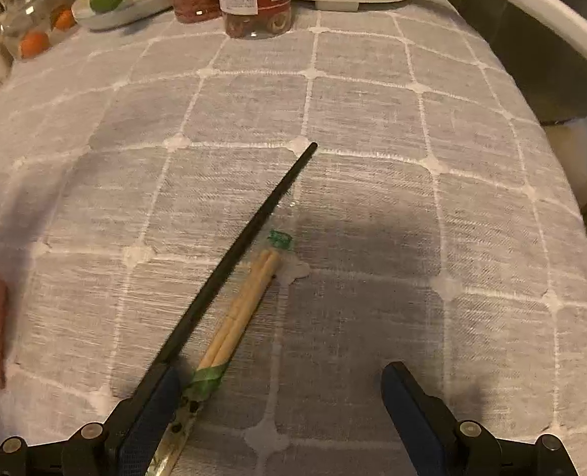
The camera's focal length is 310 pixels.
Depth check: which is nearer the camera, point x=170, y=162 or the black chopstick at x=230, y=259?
Pretty sure it's the black chopstick at x=230, y=259.

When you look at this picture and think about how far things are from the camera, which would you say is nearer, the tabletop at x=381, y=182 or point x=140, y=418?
Pretty sure it's point x=140, y=418.

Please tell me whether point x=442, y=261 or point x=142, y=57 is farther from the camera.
Point x=142, y=57 is further away.

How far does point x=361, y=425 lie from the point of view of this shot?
Roughly 10.2 centimetres.

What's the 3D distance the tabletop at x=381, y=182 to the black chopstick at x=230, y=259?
The distance is about 8.2 centimetres.

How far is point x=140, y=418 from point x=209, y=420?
Close to 3.9 centimetres.

